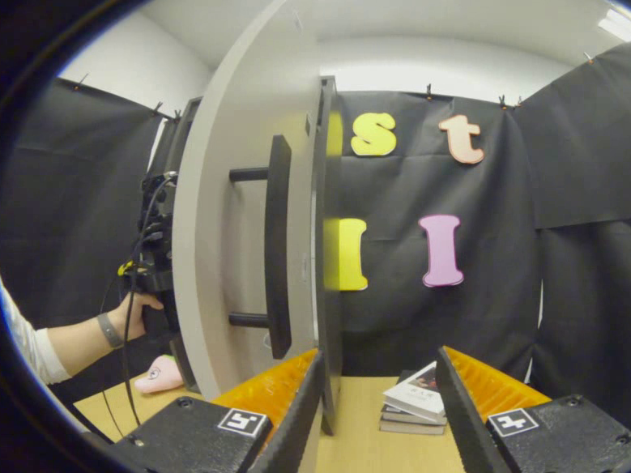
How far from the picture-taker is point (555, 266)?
57.6 cm

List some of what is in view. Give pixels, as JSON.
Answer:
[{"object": "handle", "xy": [276, 247]}, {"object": "pink toy", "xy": [155, 378]}]

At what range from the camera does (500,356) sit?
663 mm

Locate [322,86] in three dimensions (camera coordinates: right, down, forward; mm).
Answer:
(-7, -357, 462)

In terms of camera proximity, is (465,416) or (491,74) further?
(491,74)

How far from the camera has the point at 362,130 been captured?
2.996ft

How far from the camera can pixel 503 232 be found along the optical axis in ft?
2.383

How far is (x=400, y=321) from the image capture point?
789 mm

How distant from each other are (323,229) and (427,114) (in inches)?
32.23

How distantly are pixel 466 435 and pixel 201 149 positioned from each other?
179 mm

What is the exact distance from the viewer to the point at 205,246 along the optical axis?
119 millimetres

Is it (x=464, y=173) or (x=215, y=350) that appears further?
(x=464, y=173)

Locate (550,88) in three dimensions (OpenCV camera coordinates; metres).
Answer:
(0.798, -0.674, 0.500)

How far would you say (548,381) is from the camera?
478 mm

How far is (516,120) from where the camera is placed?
0.742m

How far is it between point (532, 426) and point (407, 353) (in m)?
0.868

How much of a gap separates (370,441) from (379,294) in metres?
0.535

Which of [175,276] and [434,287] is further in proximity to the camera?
[434,287]
